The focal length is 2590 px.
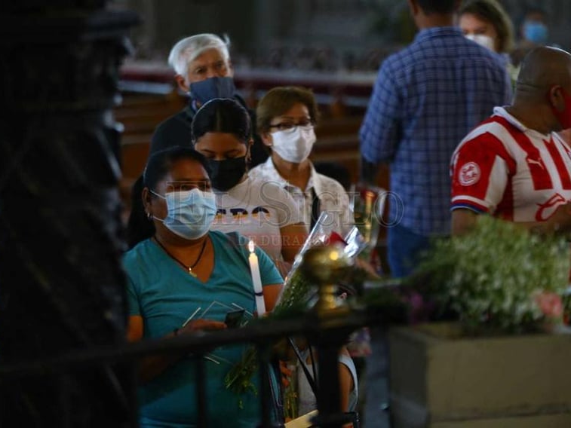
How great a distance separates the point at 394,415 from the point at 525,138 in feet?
8.03

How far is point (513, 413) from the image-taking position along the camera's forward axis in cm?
631

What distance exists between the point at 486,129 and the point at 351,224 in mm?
1850

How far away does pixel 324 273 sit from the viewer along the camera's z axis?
624 cm

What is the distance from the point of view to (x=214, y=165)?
9812 millimetres

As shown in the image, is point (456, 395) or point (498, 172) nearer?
point (456, 395)

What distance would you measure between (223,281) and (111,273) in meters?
2.02

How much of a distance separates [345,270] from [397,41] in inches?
1273

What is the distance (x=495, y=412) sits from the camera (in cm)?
628

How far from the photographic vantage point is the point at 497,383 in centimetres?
624

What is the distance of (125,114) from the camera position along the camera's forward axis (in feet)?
85.5

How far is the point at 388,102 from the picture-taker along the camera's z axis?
12375 millimetres

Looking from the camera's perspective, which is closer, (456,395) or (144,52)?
(456,395)

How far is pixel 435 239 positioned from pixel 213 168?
3332 millimetres

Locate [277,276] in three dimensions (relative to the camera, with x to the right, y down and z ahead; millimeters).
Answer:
(-27, 205, 8437)

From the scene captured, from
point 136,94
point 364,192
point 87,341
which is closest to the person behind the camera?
point 87,341

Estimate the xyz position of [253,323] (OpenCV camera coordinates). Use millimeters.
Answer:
(-78, 269, 6344)

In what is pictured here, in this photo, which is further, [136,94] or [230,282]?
[136,94]

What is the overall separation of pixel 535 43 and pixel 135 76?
58.9 ft

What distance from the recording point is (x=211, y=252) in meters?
8.27

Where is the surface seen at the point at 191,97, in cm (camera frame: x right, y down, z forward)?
(-43, -53, 1180)

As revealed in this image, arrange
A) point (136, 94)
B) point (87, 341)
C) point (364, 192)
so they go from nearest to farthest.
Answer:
point (87, 341), point (364, 192), point (136, 94)

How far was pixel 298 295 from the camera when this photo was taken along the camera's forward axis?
817 cm
